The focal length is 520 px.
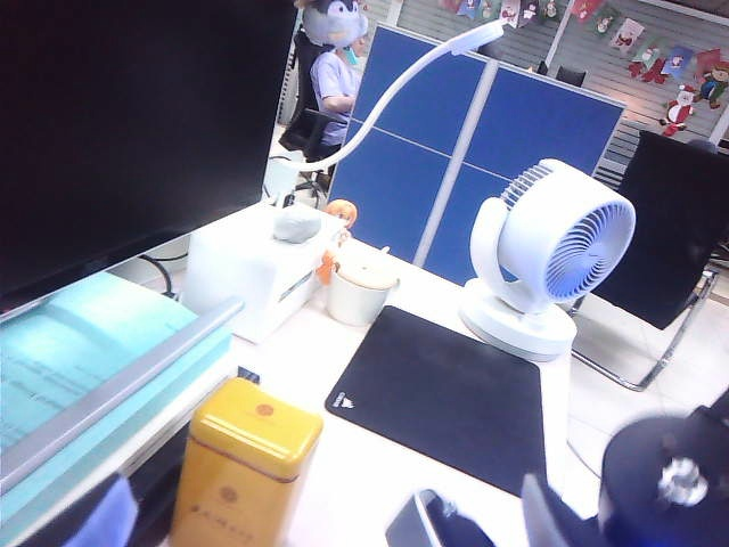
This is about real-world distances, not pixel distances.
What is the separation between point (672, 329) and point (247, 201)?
141.22 inches

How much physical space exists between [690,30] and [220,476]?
17.112 ft

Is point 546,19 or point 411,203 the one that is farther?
point 546,19

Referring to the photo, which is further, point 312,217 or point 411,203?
point 411,203

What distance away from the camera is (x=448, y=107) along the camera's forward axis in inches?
99.47

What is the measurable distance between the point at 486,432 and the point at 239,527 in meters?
0.362

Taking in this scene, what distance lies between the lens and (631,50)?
4485 millimetres

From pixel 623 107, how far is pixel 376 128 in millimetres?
1155

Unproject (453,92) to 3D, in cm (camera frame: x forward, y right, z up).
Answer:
(249.8, 38.4, 87.8)

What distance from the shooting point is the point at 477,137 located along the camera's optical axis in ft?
8.253

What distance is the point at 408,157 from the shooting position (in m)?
2.666

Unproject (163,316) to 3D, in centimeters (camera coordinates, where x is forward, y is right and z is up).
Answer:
(50.0, -20.3, -4.0)

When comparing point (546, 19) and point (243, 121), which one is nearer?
point (243, 121)

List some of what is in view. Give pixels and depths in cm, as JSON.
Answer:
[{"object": "white fan", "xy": [558, 252], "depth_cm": 78.0}]

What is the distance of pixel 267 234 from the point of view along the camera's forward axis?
69.1 cm

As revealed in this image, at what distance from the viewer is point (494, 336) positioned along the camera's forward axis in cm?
85.6

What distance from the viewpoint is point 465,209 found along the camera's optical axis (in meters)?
2.637

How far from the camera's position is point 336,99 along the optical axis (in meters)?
2.894
